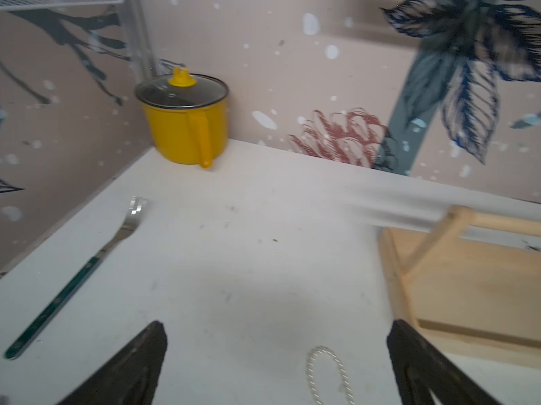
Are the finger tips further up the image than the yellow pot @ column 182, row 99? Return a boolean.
False.
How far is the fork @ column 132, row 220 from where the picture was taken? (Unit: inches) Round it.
Somewhere near 15 inches.
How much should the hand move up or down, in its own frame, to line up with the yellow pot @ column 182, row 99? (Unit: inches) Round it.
Move 2 inches up.
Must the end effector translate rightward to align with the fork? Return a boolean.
false
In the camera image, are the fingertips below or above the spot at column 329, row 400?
In the camera image, the fingertips are above the spot at column 329, row 400.
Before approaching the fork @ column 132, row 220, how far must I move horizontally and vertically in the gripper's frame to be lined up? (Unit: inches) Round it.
Go 9 inches left and 4 inches down.
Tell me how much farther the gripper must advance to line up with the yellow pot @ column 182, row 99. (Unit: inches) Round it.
Looks like 15 inches.
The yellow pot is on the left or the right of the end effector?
My answer: left.
